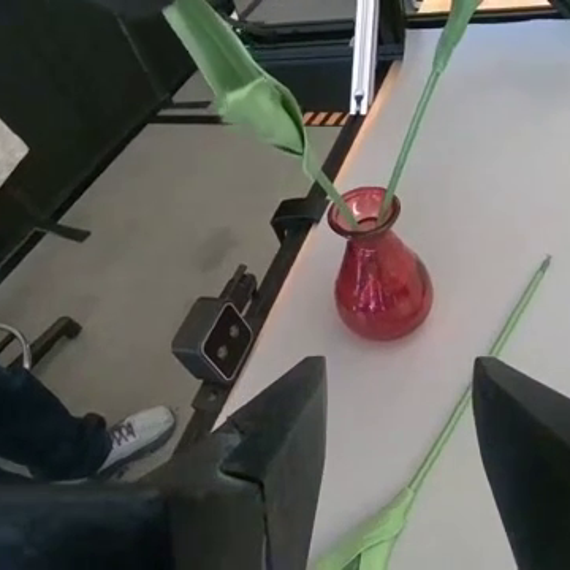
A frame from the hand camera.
The straight-line distance between the gripper tips and the red vase at (382, 282) is 0.225 m.
